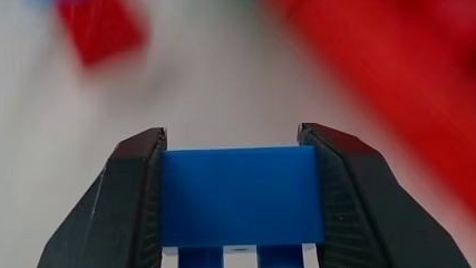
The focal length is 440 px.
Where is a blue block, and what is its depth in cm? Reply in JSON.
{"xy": [240, 193], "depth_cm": 8.6}
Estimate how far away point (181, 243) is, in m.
0.083
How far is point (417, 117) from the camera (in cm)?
13.5
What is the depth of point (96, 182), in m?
0.073
